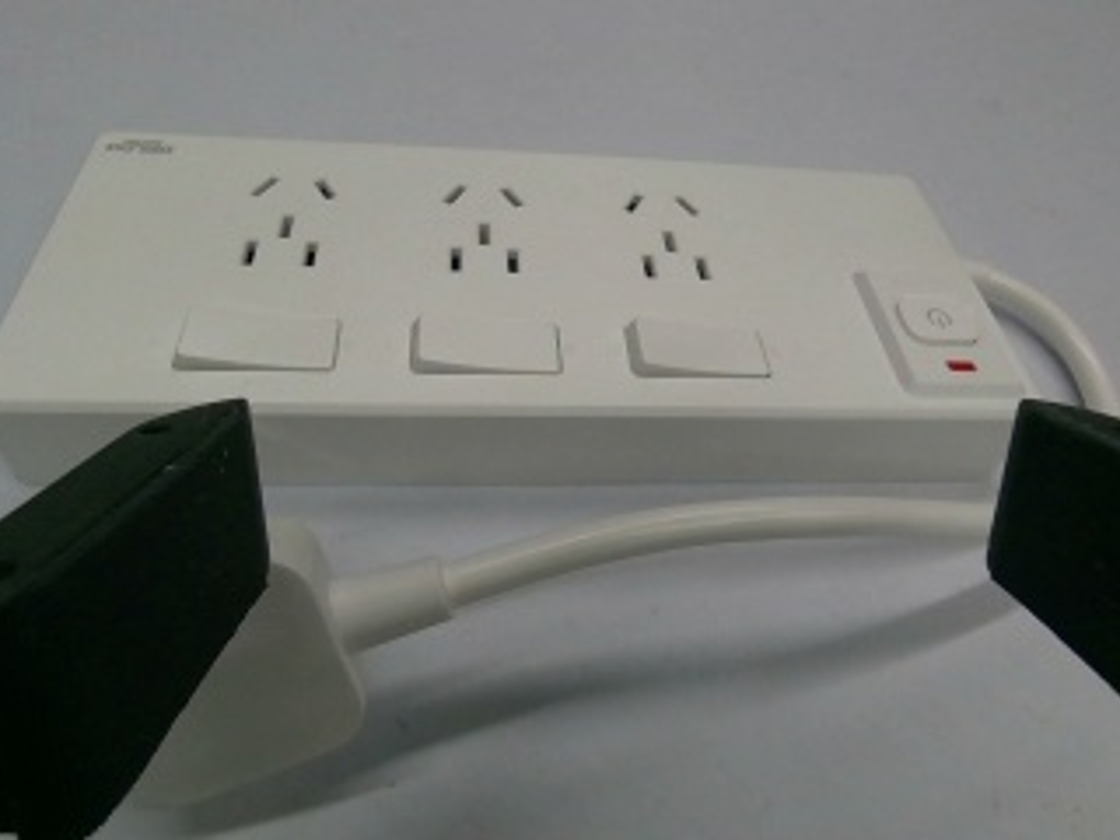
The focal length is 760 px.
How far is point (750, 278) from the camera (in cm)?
17.9
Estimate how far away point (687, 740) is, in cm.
13.8
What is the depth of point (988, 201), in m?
0.26
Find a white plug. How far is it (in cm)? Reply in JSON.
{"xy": [264, 673], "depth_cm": 10.9}
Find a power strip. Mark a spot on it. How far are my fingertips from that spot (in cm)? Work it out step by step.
Where the fingertips would meet: at (642, 471), depth ≈ 11.4 cm
Power strip: at (537, 299), depth ≈ 16.6 cm
Forward = object depth - fingertip depth = 16.6 - 11.4 = 5.2 cm
Right of the fingertips ≈ -1.8 cm
Down from the fingertips ≈ -3.4 cm
Total distance = √(forward² + right² + down²) = √(5.2² + (-1.8)² + (-3.4)²) = 6.5 cm
